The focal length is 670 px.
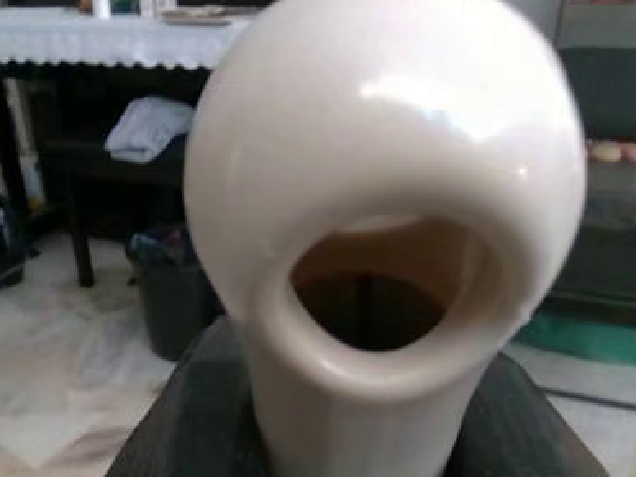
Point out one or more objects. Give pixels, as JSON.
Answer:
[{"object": "broom handle", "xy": [376, 327]}]

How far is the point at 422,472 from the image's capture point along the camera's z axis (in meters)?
0.065

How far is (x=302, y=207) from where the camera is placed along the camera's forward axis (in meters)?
0.069

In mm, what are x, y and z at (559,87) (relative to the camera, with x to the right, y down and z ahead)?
(26, -16, 74)

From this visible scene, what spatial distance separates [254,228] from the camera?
71mm

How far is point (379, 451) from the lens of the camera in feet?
0.198

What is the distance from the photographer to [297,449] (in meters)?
0.061

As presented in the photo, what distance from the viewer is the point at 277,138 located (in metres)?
0.067

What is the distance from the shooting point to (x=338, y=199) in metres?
0.068

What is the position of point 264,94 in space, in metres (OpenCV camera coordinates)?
(-0.005, -0.014, 0.068)

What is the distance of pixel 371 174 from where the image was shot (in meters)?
0.066
